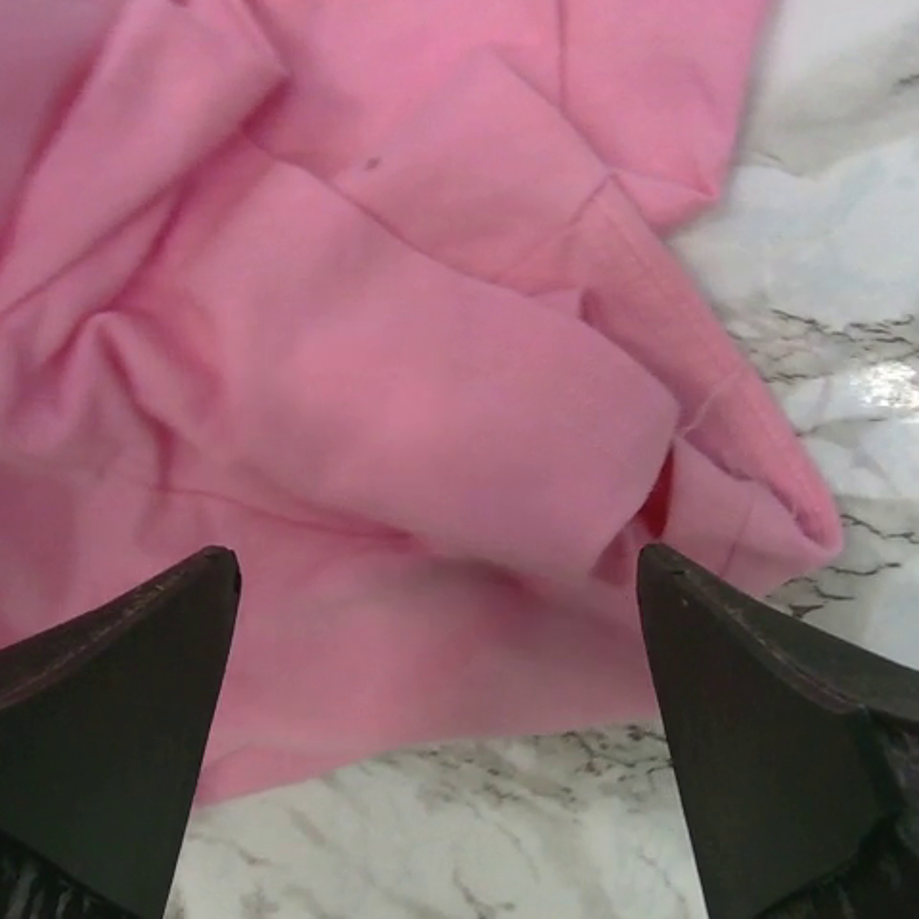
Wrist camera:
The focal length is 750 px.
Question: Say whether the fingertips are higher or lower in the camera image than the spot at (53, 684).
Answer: Higher.

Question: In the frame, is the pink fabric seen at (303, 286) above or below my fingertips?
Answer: Above.

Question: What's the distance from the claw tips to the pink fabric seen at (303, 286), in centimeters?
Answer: 9 centimetres.

